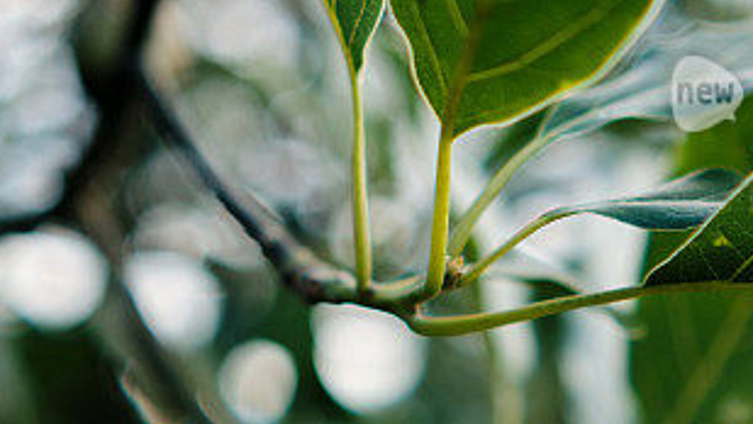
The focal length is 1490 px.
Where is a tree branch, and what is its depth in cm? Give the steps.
Pixel: (274, 230)
Endpoints: (142, 98), (403, 318)
Apparent span = √((403 - 142)² + (318 - 98)²) = 341 px
Actual span ≈ 8.4 cm
Depth = focal length × actual span / apparent span = 1490 × 8.4 / 341 = 36.7 cm
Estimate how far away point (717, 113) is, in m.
0.40
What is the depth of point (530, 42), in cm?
31.5
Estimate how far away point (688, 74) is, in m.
0.40
